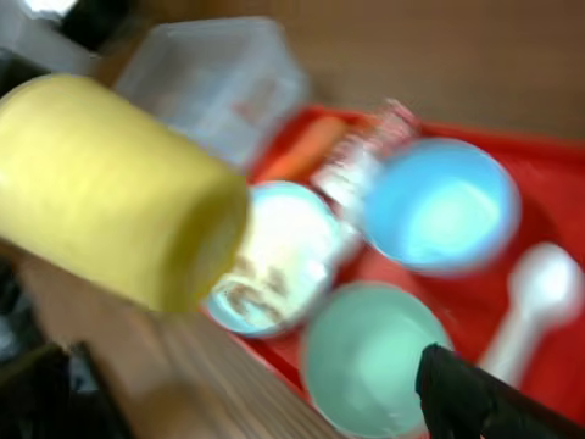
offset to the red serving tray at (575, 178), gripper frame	0.271 meters to the right, 0.032 meters down, 0.234 meters forward
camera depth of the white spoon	0.291 meters
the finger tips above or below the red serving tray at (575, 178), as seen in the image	below
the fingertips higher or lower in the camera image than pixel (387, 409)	higher
